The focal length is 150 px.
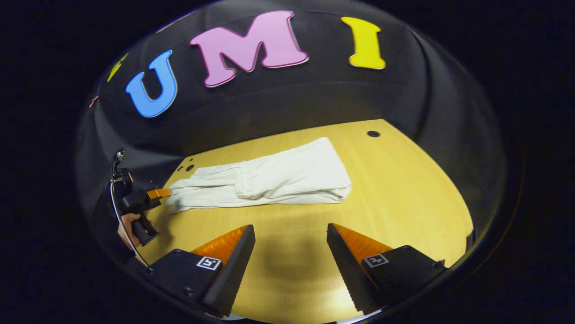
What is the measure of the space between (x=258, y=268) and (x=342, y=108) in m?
0.634

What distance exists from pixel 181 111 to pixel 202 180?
34.6cm

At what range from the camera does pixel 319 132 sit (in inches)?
21.72

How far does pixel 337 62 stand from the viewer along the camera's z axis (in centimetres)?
34.6

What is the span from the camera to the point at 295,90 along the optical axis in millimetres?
440

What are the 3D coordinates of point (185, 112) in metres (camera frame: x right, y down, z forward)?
(-0.425, -0.248, 0.444)

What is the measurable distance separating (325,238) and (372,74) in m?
0.619

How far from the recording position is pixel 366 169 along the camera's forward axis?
1.168ft

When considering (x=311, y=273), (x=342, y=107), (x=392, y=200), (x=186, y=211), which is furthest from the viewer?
(x=342, y=107)

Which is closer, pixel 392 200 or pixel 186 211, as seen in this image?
pixel 392 200

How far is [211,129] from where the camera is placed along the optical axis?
0.545m

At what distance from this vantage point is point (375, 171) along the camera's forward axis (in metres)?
0.340

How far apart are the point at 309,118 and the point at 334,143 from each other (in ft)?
0.540

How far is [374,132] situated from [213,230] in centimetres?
65.8

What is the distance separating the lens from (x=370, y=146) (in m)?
0.424

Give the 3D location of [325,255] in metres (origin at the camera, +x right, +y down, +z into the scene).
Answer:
(0.069, 0.189, 0.210)

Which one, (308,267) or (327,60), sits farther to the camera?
(327,60)

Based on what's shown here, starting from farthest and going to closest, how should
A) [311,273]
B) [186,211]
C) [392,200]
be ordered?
[186,211]
[392,200]
[311,273]

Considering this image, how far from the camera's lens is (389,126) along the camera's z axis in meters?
0.496

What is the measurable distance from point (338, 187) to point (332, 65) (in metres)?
0.443

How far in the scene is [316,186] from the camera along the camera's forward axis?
0.319 meters

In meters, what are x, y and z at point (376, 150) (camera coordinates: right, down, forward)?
(0.286, -0.056, 0.403)

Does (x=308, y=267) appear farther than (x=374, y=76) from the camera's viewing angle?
No
